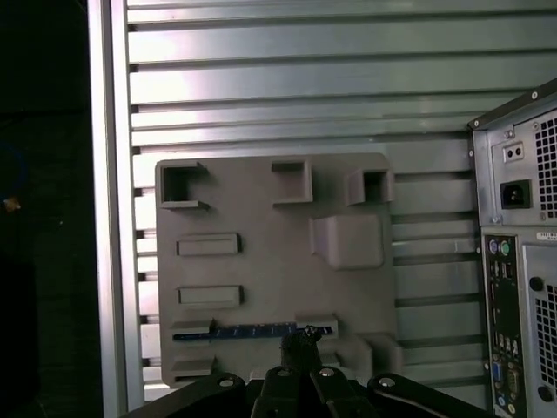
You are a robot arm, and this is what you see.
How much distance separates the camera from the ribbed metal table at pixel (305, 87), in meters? Somewhere near 0.330 m.
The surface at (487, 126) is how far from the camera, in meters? About 0.311 m from the camera.
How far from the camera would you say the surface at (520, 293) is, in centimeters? The camera is 27.2 cm from the surface at (520, 293).
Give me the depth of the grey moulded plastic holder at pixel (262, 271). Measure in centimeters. Approximately 31.8 cm.
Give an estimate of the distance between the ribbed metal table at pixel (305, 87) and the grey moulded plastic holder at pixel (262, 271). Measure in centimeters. About 17.9 cm apart.
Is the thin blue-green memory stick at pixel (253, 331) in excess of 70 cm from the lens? nope
